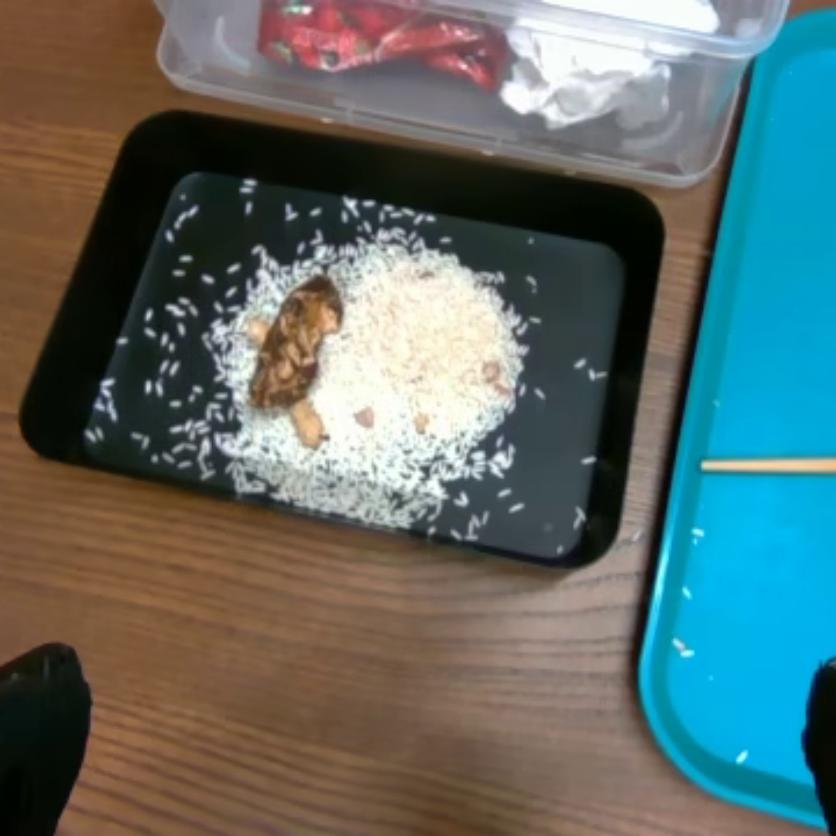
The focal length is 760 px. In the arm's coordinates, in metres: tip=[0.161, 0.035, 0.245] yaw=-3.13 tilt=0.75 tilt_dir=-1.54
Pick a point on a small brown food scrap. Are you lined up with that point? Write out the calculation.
Small brown food scrap: at (312, 314)
Spot straight below the gripper: (455, 661)
Offset right in the image ≈ -0.070 m
Offset up in the image ≈ 0.161 m
Image right, in the arm's axes = (cos(yaw), sin(yaw)) = (cos(-3.13), sin(-3.13)) = (-1.000, -0.012)
Image up, in the arm's axes = (-sin(yaw), cos(yaw)) = (0.012, -1.000)
Move = offset right × image right + offset up × image up = -0.070 × (-1.000, -0.012) + 0.161 × (0.012, -1.000) = (0.072, -0.160) m
New position = tip + move = (0.161, 0.035) + (0.072, -0.160) = (0.233, -0.125) m
Length of the move = √(0.072² + (-0.160)²) = 0.175 m
Lined up (within 0.02 m)? 0.175 ≥ 0.02, so no
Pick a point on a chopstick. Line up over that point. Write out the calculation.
Chopstick: at (718, 465)
Spot straight below the gripper: (455, 661)
Offset right in the image ≈ 0.123 m
Offset up in the image ≈ 0.090 m
Image right, in the arm's axes = (cos(yaw), sin(yaw)) = (cos(-3.13), sin(-3.13)) = (-1.000, -0.012)
Image up, in the arm's axes = (-sin(yaw), cos(yaw)) = (0.012, -1.000)
Move = offset right × image right + offset up × image up = 0.123 × (-1.000, -0.012) + 0.090 × (0.012, -1.000) = (-0.122, -0.091) m
New position = tip + move = (0.161, 0.035) + (-0.122, -0.091) = (0.039, -0.056) m
Length of the move = √((-0.122)² + (-0.091)²) = 0.152 m
Lined up already (within 0.02 m)? 0.152 ≥ 0.02, so no
